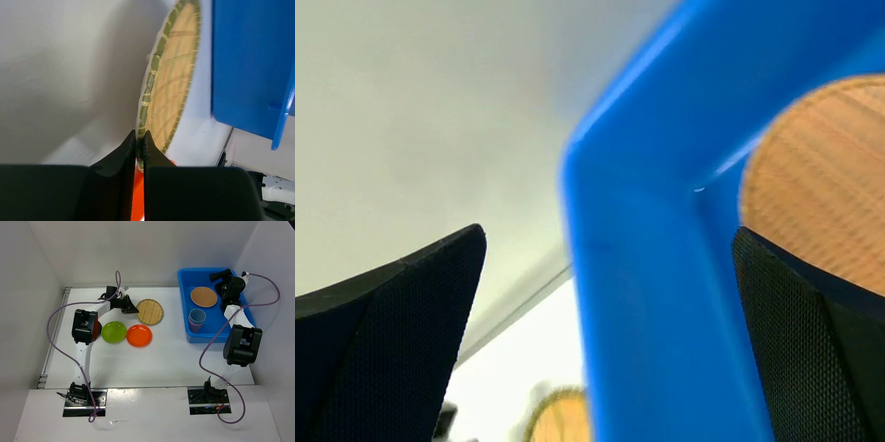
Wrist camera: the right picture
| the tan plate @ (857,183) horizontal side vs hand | Right. |
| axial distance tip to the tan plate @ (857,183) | 12 centimeters. |
